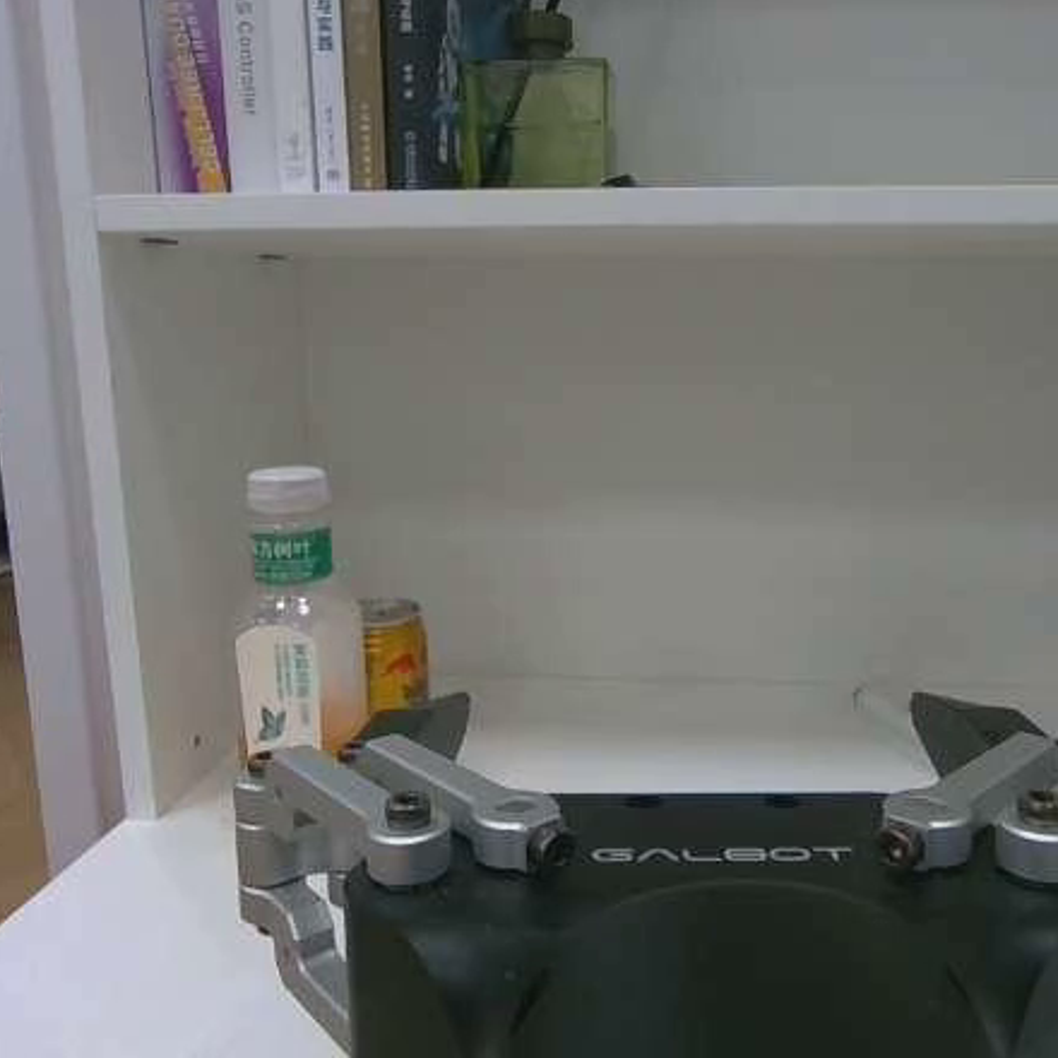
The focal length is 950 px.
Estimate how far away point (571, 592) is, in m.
0.746
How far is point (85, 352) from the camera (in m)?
0.493
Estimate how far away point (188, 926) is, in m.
0.444
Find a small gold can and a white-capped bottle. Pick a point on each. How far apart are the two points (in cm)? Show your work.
Small gold can: pixel (395, 655), depth ≈ 61.4 cm
White-capped bottle: pixel (299, 623), depth ≈ 48.9 cm
Difference in the image plane ≈ 4.1 cm
Depth difference = 61.4 − 48.9 = 12.5 cm
Distance = √(difference in the image plane² + depth difference²) = √(4.1² + 12.5²) = 13.2 cm
